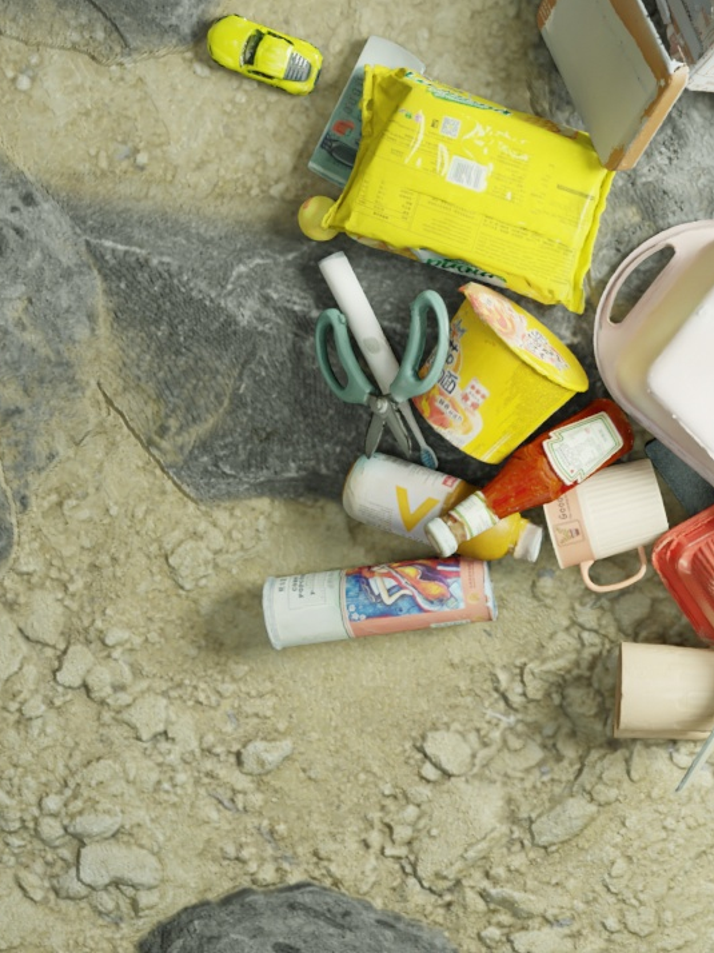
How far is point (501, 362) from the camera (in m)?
1.04
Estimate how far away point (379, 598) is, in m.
1.14
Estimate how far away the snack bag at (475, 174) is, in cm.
108.3
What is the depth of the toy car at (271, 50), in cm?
109.3
